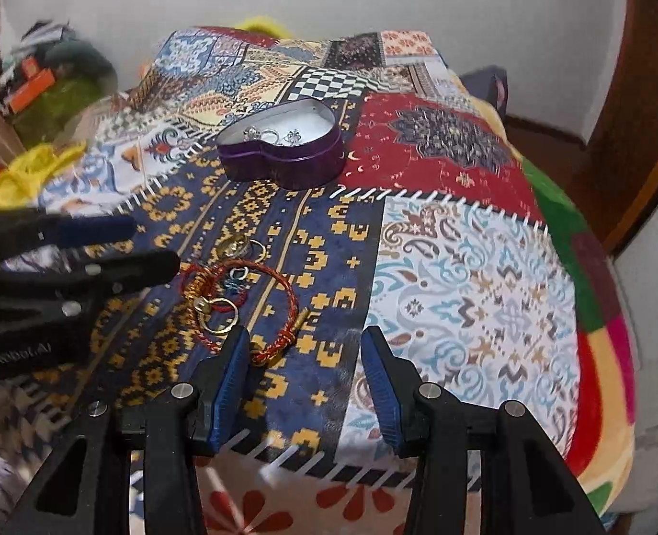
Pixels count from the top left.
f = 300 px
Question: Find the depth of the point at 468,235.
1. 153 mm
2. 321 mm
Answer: 1.

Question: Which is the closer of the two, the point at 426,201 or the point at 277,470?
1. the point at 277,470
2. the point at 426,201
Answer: 1.

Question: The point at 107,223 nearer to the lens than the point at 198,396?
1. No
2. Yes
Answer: 1.

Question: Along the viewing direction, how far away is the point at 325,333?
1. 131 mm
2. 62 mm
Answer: 1.

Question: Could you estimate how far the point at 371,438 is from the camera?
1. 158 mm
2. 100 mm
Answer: 2.

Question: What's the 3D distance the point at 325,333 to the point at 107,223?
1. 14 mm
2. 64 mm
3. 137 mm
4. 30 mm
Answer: 3.

